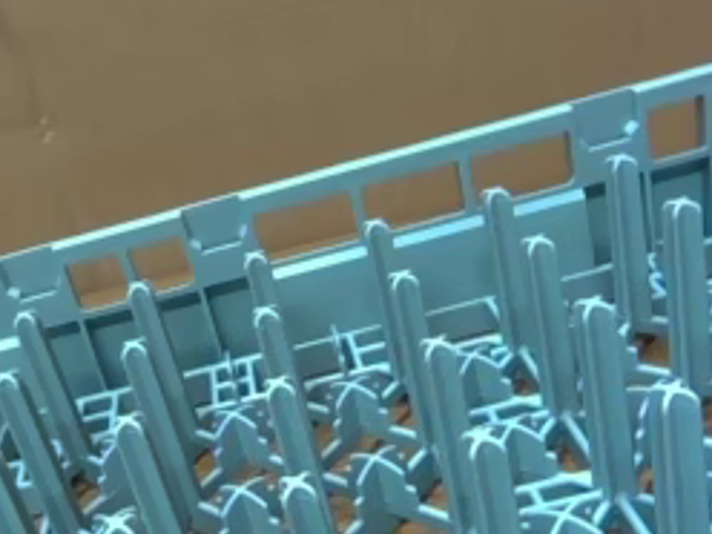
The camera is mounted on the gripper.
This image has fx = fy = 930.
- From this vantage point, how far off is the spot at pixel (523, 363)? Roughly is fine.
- 0.44 m
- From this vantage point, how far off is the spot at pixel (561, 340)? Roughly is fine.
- 0.38 m
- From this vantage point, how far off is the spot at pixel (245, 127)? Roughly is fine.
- 0.59 m
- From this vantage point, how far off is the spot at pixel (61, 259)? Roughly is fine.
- 0.44 m
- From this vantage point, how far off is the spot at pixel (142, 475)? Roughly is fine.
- 0.30 m
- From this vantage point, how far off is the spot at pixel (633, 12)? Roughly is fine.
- 0.58 m
